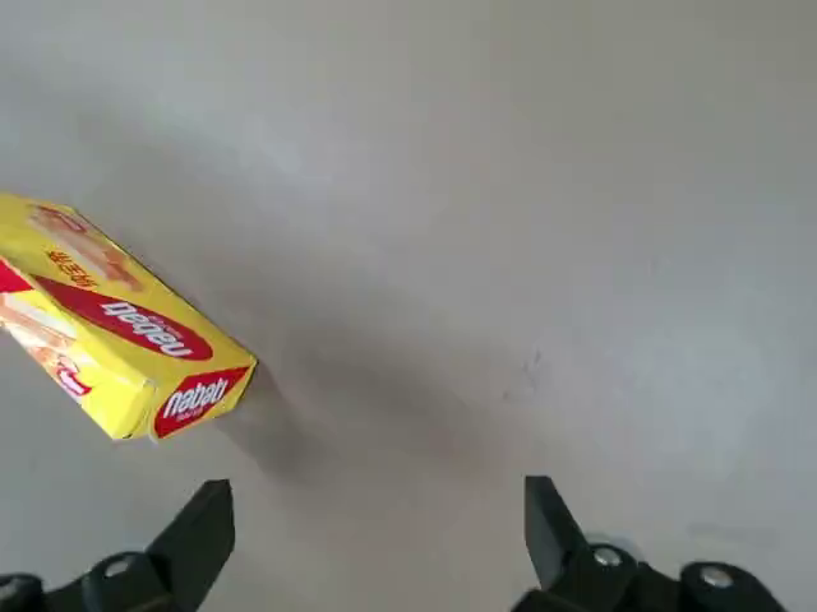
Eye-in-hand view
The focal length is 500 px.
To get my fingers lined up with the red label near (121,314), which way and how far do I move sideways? Left 15.7 centimetres.
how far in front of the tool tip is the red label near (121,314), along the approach 13.0 centimetres.
